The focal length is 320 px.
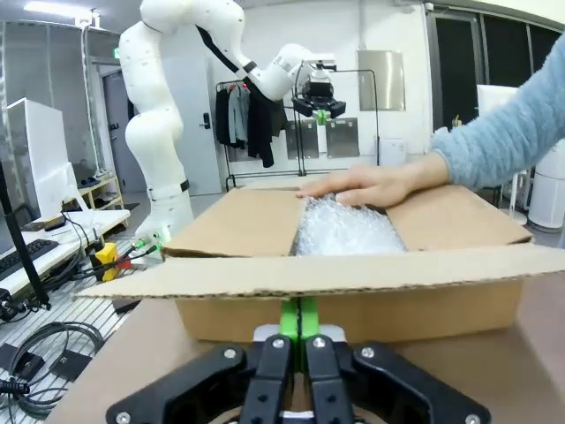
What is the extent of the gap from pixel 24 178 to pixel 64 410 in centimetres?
285.4

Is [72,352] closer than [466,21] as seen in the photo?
Yes

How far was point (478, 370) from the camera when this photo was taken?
0.21 m

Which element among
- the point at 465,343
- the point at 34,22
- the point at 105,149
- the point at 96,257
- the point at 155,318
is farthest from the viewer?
the point at 105,149

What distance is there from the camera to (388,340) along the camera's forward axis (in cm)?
27.3

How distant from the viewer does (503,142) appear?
34.7cm

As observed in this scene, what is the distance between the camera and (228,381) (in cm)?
9.1

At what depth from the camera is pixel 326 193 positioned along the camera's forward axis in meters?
0.41

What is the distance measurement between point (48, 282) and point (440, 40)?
386.6 centimetres

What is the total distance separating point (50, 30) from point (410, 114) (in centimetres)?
419.1

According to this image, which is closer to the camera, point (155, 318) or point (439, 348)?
point (439, 348)

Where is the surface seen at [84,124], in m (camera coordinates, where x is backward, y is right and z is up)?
(-3.183, -2.221, 1.120)

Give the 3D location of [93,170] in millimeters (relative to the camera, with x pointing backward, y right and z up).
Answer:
(-3330, -2128, 597)

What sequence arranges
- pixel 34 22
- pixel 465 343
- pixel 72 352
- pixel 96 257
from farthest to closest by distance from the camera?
pixel 34 22 → pixel 96 257 → pixel 72 352 → pixel 465 343

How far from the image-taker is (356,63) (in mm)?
3127

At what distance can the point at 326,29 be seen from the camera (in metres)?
3.05

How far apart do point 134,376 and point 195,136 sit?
3.68 m

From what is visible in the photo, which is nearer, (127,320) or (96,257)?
(127,320)

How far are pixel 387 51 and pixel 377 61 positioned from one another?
172 mm

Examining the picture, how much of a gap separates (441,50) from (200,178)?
126.68 inches

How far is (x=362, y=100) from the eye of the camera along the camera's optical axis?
3.27 meters

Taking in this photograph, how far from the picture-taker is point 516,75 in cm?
269.4
